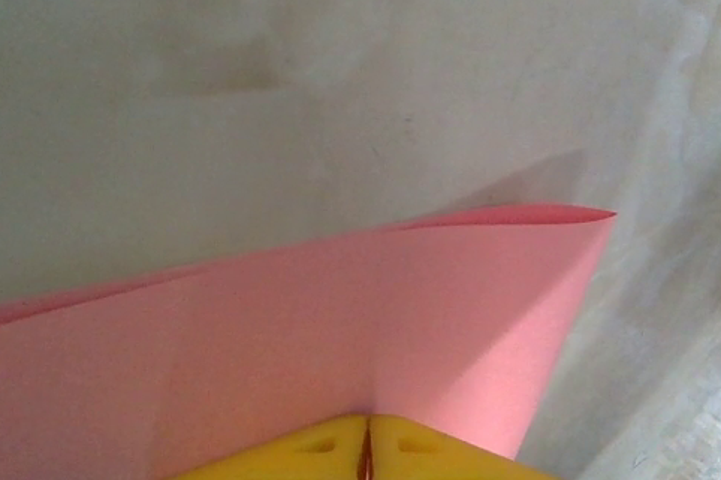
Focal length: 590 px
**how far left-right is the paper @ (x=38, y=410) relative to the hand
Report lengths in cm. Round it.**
left 3

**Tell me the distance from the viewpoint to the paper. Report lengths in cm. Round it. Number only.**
6

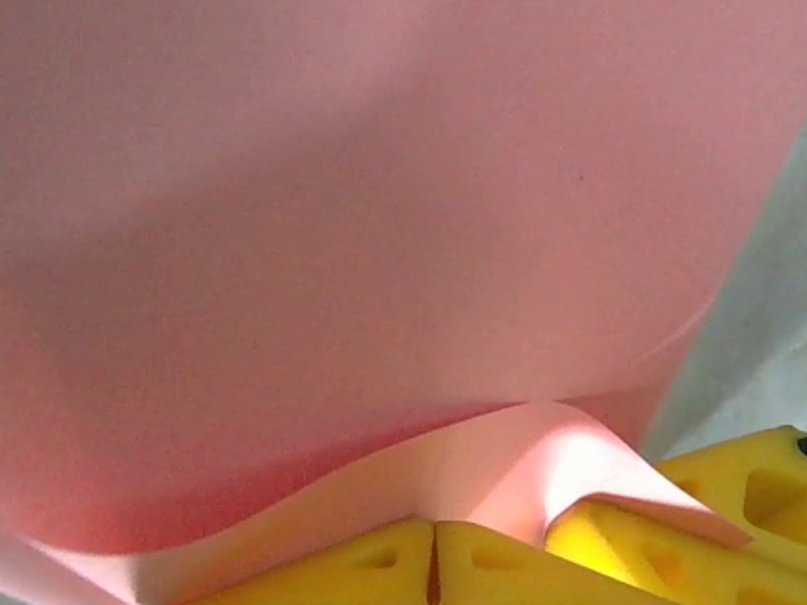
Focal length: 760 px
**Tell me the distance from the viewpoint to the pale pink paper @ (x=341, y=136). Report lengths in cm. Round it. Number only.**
6

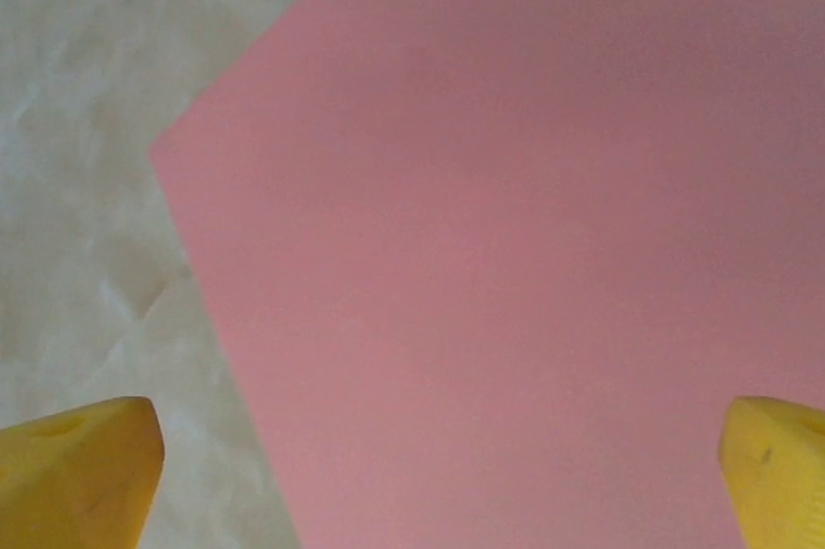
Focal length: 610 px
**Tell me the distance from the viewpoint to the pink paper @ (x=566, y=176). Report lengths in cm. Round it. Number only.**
15

